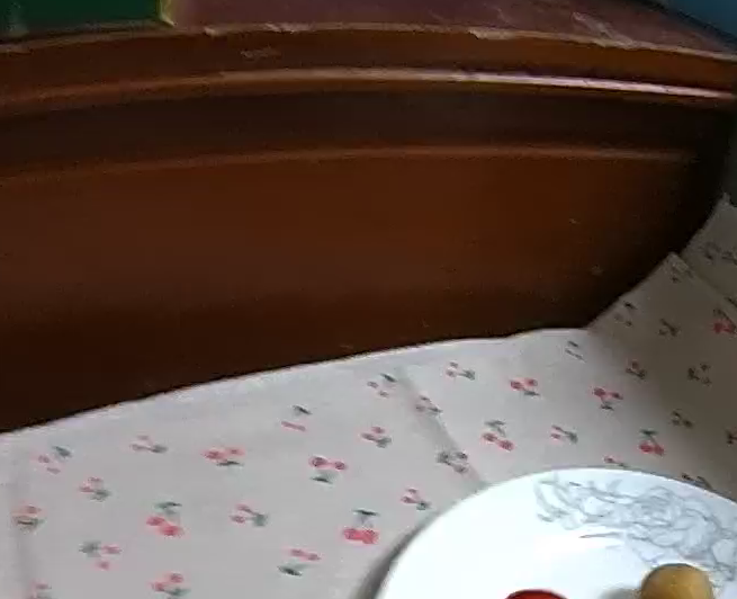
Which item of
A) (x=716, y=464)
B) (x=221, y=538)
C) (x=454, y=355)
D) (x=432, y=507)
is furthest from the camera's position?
(x=454, y=355)

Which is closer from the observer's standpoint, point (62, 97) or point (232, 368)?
point (62, 97)

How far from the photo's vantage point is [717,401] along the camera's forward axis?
396mm

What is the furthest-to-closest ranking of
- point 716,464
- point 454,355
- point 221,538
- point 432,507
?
1. point 454,355
2. point 716,464
3. point 432,507
4. point 221,538

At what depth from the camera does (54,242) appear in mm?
359

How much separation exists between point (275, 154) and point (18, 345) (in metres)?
0.150

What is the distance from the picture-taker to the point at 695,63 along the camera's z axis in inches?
15.02

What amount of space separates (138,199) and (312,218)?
0.081m

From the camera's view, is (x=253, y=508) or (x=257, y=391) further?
(x=257, y=391)

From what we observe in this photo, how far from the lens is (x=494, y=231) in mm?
423

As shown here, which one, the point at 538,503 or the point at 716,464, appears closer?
the point at 538,503

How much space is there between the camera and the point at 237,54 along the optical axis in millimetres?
325

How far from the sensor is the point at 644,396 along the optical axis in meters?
0.412

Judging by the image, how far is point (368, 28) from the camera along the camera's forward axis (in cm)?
33.4

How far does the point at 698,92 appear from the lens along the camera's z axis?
0.390 metres

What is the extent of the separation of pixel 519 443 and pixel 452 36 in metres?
0.182

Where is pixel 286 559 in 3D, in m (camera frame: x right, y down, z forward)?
(-0.032, 0.096, 0.302)

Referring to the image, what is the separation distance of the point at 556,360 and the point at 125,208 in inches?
8.78

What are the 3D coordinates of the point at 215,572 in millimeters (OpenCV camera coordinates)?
(-57, 98, 292)

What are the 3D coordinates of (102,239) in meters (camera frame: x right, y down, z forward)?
(-0.119, -0.030, 0.366)

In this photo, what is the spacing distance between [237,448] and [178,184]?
11.8cm

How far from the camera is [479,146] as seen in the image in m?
0.395
